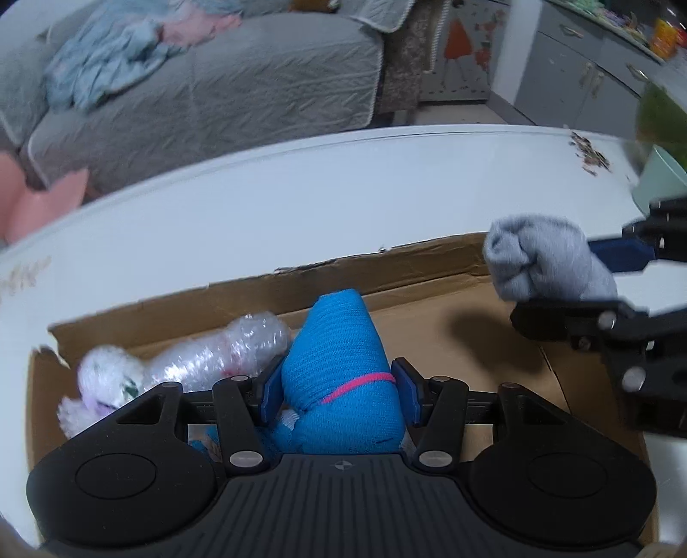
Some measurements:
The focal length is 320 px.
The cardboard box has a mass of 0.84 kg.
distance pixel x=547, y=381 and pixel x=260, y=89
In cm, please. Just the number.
93.2
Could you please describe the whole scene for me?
A shallow cardboard box holding a bright blue fabric bundle and a few wrapped items sits on a white table, with a black gripper in front and another one at the right holding a bundle of grey fabric. Behind the table there is a grey sofa with some blue and pink cloth on it, and grey cabinets stand at the upper right.
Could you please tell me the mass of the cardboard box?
0.84 kg
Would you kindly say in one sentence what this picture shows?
It shows a black gripper holding a rolled bundle of blue fabric over a cardboard box on a white table, while a second gripper holds a grey bundle nearby.
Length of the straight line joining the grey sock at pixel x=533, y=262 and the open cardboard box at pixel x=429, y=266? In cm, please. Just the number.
8.0
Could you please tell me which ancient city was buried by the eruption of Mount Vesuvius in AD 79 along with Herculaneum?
Pompeii
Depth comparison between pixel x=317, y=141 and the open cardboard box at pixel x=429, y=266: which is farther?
pixel x=317, y=141
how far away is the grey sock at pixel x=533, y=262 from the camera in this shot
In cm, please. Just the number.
10.4
